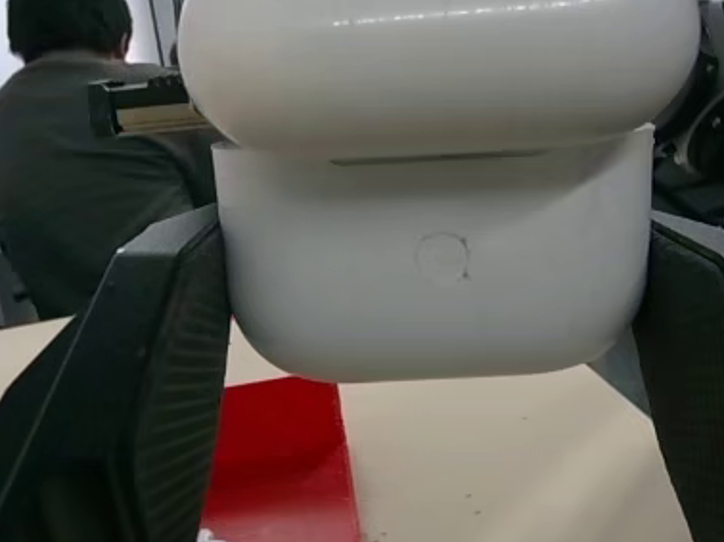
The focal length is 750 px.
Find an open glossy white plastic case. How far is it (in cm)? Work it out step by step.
Pixel: (433, 169)
Edges: (216, 168), (650, 146)
Apparent size = √((650 − 216)² + (168 − 146)²) = 435 px
True size ≈ 5.1 cm
Distance from the camera = focal length × true size ÷ apparent size = 750 × 5.1 ÷ 435 = 8.8 cm
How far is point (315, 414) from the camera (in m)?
0.360
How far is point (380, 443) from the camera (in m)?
0.383
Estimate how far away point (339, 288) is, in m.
0.087
